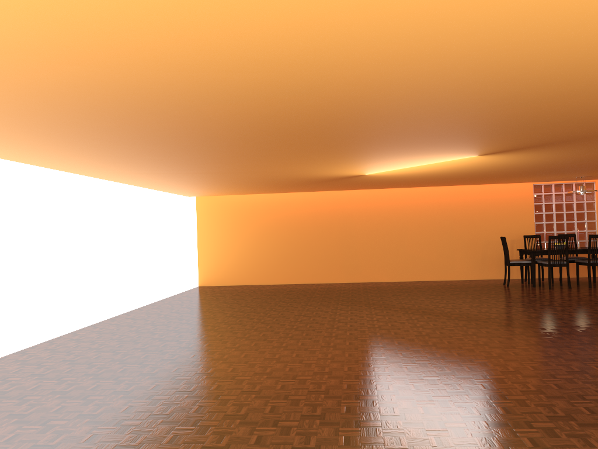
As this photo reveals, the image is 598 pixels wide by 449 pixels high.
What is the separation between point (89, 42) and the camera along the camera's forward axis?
1.93m

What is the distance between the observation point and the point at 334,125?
358 centimetres

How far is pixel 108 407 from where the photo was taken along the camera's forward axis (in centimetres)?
302

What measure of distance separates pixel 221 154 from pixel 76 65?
255 centimetres

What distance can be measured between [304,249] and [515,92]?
284 inches

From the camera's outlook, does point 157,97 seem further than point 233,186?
No

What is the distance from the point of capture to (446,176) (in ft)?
24.6

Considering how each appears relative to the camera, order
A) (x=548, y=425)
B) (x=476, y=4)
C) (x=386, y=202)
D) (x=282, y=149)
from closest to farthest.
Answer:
1. (x=476, y=4)
2. (x=548, y=425)
3. (x=282, y=149)
4. (x=386, y=202)

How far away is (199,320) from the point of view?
19.9 ft

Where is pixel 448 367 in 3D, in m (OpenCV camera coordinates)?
(1.05, 1.00, 3.64)

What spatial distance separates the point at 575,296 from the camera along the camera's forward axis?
22.9 feet

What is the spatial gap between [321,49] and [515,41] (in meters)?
0.78

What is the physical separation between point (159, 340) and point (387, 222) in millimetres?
5749

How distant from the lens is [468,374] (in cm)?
345

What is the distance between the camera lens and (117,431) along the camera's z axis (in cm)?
265

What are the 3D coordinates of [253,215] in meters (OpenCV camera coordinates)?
(-0.88, -0.17, 9.98)

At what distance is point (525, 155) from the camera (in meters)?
5.46

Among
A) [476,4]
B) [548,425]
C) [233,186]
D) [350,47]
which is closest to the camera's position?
[476,4]

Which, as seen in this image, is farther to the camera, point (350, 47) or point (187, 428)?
point (187, 428)

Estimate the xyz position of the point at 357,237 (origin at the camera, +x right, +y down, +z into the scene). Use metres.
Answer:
(1.11, 0.25, 9.77)

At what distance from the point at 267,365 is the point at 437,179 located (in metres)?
4.91

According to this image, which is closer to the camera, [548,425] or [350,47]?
[350,47]

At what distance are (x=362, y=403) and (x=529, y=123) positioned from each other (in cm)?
233
